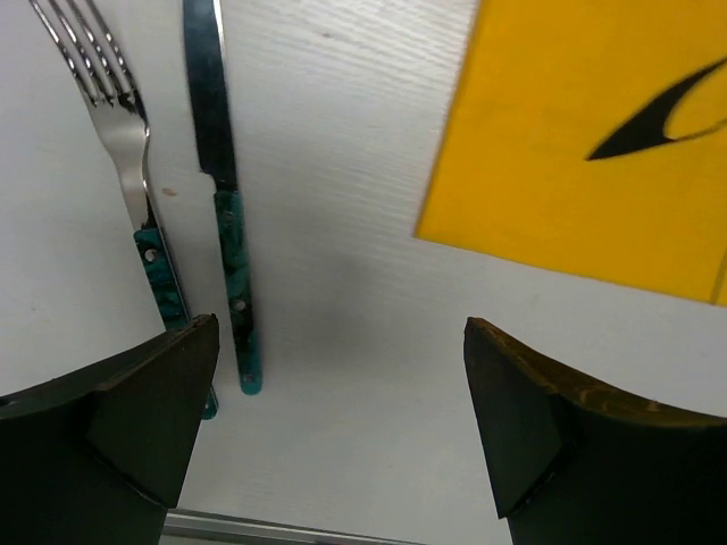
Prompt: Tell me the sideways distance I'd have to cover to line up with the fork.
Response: left by 4.3in

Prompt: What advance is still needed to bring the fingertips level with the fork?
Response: about 4.4in

